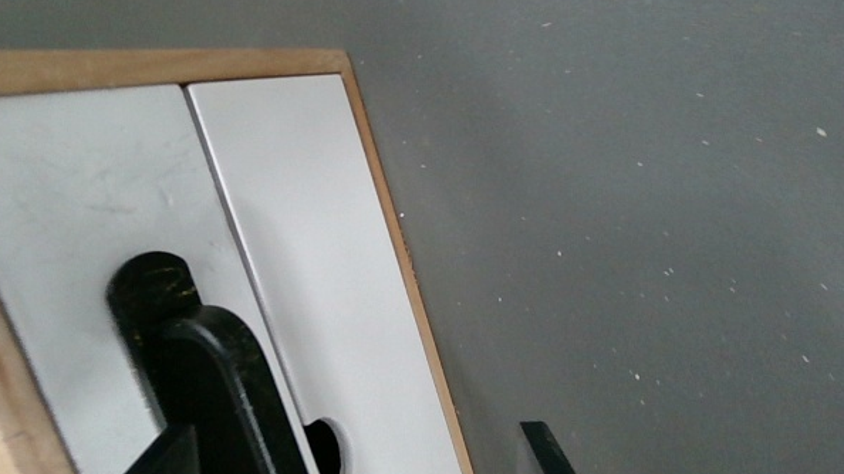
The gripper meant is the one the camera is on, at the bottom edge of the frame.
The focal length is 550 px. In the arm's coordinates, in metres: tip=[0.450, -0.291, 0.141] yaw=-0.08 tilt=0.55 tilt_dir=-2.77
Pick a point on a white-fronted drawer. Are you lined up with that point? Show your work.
White-fronted drawer: at (317, 304)
Spot straight below the gripper: (508, 292)
Gap right in the image ≈ -0.056 m
Gap up in the image ≈ 0.017 m, after correcting for the viewing angle (in raw pixels, the point is below the landing spot)
Image right, in the arm's axes = (cos(yaw), sin(yaw)) = (cos(-0.08), sin(-0.08)) = (0.997, -0.080)
Image up, in the arm's axes = (-sin(yaw), cos(yaw)) = (0.080, 0.997)
Move = gap right × image right + gap up × image up = -0.056 × (0.997, -0.080) + 0.017 × (0.080, 0.997) = (-0.054, 0.021) m
New position = tip + move = (0.450, -0.291) + (-0.054, 0.021) = (0.396, -0.270) m
Length of the move = √((-0.054)² + 0.021²) = 0.058 m
Lined up (within 0.02 m)? 0.058 ≥ 0.02, so no
